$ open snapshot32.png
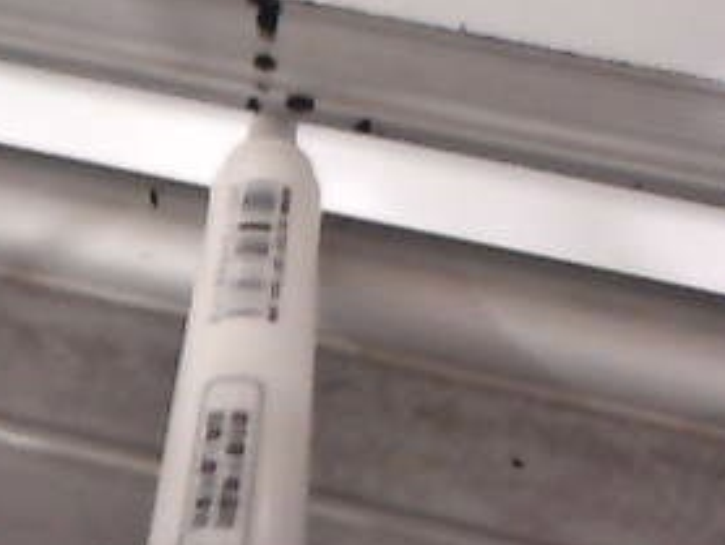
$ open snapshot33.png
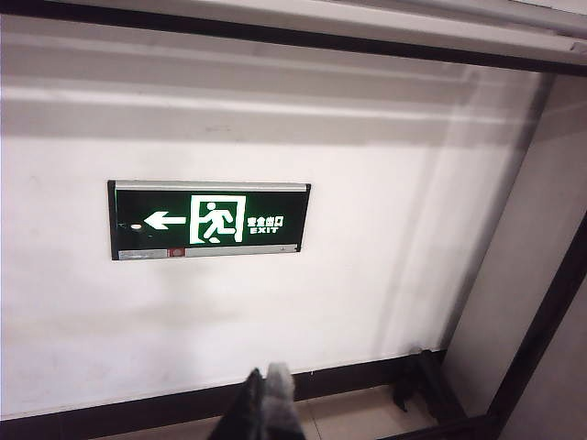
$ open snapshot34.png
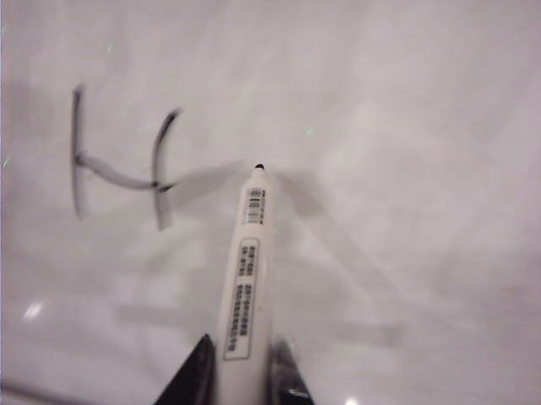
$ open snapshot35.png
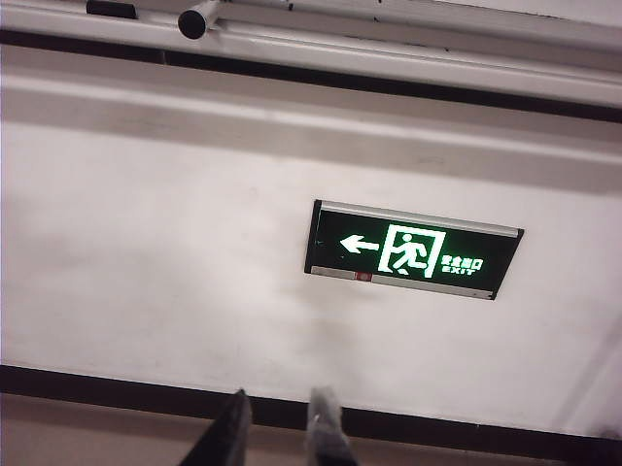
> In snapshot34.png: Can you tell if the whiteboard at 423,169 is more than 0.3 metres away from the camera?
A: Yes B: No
B
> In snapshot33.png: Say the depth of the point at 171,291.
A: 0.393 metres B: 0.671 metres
B
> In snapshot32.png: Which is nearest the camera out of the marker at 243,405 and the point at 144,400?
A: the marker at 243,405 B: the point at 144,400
A
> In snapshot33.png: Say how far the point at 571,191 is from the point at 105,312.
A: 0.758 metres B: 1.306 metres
A
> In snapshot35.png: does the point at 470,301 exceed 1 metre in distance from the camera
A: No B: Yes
A
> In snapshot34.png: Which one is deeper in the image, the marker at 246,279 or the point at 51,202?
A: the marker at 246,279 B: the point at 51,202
B
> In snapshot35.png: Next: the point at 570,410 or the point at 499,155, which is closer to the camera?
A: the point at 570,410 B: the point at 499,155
B
